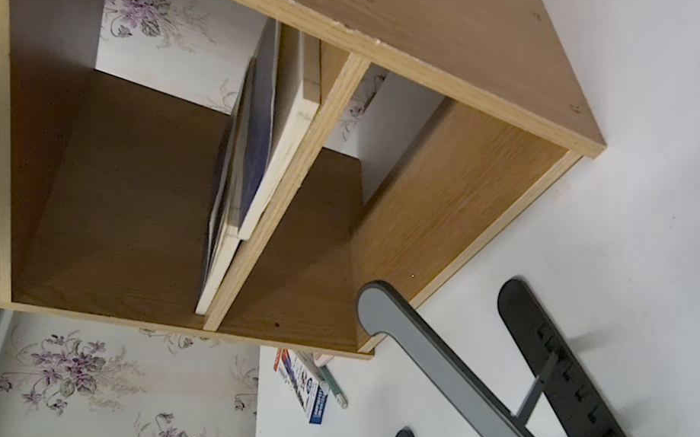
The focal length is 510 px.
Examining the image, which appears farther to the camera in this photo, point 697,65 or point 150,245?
point 150,245

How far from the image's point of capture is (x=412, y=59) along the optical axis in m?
0.256

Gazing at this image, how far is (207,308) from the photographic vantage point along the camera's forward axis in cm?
45.8

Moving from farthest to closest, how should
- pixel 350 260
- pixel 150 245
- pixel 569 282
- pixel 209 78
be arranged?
pixel 209 78, pixel 350 260, pixel 150 245, pixel 569 282

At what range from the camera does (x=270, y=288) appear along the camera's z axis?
0.512 meters

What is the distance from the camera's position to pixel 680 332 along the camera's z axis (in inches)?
9.48

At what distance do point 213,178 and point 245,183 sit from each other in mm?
191

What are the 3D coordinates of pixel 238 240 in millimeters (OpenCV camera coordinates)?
(-80, 16, 387)

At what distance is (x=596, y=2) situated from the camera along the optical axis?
340 mm

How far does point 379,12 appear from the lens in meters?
0.263

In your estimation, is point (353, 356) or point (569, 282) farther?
point (353, 356)

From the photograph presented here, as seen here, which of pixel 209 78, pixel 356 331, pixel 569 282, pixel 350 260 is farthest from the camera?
pixel 209 78

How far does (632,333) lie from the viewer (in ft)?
0.864

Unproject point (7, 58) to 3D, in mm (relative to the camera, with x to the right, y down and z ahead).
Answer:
(-159, -70, 255)

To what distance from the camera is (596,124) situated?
1.029 ft

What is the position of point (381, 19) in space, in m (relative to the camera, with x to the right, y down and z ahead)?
(0.017, -0.093, 0.260)

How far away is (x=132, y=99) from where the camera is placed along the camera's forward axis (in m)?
0.570

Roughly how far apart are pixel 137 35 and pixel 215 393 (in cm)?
55.2

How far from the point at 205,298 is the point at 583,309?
0.992ft

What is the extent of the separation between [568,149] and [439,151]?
14.9 cm

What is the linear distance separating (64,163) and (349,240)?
0.288m

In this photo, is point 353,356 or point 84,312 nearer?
point 84,312

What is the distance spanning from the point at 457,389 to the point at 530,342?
10.2 cm
